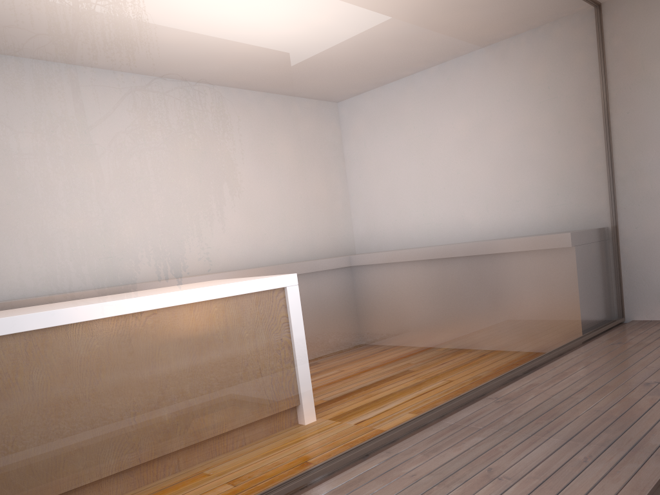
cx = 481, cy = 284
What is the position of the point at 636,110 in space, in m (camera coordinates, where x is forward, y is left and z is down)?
(4.09, -1.14, -1.31)

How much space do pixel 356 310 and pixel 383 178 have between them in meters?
0.58

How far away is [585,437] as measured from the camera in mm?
2106

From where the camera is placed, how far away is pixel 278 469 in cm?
192

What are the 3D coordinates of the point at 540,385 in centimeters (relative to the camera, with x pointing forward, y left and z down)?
(287, -32, 53)

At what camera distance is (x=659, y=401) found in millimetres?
2404

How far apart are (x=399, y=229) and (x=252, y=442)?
1.04 m

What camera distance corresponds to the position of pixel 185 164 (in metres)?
1.69

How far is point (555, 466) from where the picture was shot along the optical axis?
1886mm

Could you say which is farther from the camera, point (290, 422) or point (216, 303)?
point (290, 422)

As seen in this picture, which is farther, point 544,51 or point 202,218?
point 544,51

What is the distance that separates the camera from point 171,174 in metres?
1.66

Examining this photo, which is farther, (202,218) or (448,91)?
(448,91)

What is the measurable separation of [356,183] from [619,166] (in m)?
2.59

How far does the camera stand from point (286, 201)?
6.45ft

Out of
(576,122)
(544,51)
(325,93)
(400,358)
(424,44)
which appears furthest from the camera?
(576,122)

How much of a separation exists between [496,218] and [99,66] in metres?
1.90

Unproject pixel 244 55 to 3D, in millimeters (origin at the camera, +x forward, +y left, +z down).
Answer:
(1851, 828, -780)

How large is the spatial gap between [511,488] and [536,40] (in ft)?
8.94

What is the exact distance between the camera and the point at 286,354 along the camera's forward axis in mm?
1952

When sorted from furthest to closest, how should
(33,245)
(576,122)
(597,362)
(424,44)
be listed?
(576,122)
(597,362)
(424,44)
(33,245)

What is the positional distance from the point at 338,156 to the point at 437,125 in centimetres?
65

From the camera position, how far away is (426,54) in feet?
8.45
